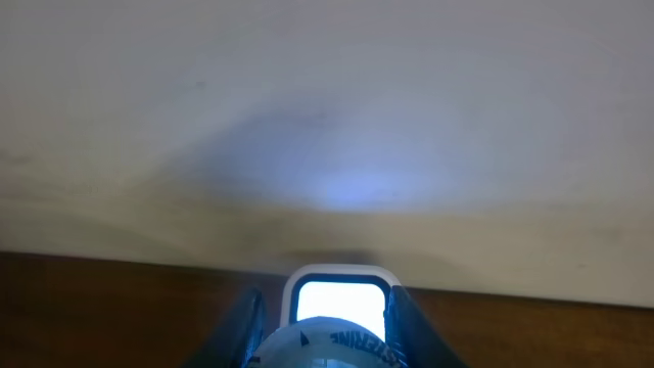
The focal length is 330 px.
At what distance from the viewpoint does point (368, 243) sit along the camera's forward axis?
0.277 m

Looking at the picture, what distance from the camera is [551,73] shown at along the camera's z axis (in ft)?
0.490

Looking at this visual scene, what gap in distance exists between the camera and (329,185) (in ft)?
0.765

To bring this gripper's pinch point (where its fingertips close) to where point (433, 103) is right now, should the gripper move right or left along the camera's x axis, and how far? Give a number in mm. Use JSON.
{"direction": "right", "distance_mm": 57}

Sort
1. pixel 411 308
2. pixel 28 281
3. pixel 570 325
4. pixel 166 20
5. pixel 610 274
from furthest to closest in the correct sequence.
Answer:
pixel 28 281, pixel 570 325, pixel 610 274, pixel 166 20, pixel 411 308

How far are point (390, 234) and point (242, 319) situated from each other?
8.02 inches

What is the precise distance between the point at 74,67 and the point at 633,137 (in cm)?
31.1

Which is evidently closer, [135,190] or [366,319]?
[366,319]

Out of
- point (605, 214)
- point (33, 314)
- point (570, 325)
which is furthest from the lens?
point (33, 314)

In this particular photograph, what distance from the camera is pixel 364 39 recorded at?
154 millimetres

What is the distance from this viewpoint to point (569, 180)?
19.1 cm

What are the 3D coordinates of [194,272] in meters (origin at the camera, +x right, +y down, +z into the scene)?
(-0.147, 0.101, 0.376)

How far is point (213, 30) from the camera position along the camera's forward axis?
16.4 cm

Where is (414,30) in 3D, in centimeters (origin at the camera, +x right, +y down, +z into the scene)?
(4.0, -6.8, 14.7)

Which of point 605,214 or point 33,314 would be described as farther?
point 33,314

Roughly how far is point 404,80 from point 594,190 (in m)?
0.134

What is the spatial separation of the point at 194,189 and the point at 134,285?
7.68 inches

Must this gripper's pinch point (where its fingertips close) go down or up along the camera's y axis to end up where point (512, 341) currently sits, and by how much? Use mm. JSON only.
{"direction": "down", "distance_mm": 95}

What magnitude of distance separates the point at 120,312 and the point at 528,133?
1.363 ft

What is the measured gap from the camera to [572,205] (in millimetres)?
205

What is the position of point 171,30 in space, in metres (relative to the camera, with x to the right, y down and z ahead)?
(-0.078, -0.078, 0.168)

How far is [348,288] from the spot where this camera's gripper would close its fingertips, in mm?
148

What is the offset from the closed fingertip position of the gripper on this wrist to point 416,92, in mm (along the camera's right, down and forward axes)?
(47, -81, 74)

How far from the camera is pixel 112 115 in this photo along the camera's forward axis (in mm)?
222

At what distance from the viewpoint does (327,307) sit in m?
0.236

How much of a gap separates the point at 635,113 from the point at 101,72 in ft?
0.936
